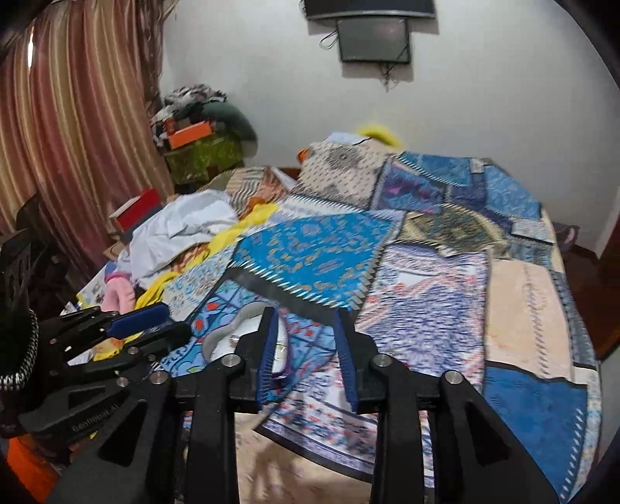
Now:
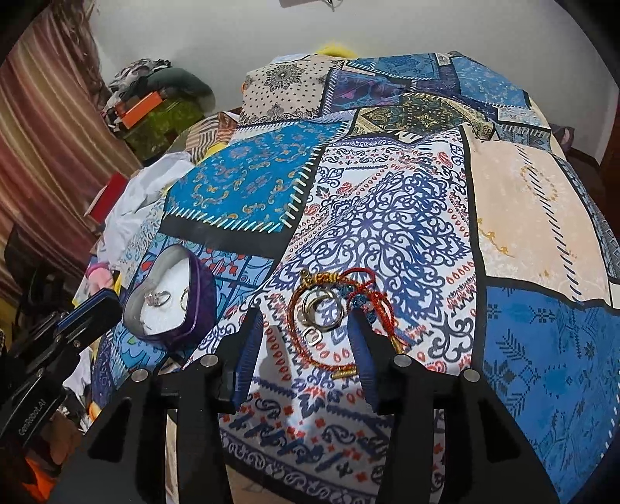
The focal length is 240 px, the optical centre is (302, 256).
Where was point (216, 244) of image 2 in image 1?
[290, 307]
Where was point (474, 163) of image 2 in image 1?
[491, 283]
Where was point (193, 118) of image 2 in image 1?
[233, 158]
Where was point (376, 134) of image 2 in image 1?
[423, 245]
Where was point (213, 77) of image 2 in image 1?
[261, 125]
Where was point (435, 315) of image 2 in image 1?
hidden
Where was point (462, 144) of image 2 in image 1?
[485, 268]
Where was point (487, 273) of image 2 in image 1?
[489, 359]
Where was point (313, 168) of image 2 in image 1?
[376, 265]
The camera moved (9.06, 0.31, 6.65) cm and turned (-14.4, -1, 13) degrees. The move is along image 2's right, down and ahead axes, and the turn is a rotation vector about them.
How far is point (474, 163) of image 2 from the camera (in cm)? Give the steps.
Match in image 1: (491, 283)
Lens distortion: too large to triangulate
Estimated depth ~ 16.3 cm
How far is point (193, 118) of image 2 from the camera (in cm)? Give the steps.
Match in image 1: (233, 158)
Lens distortion: too large to triangulate
Estimated depth ~ 137.5 cm
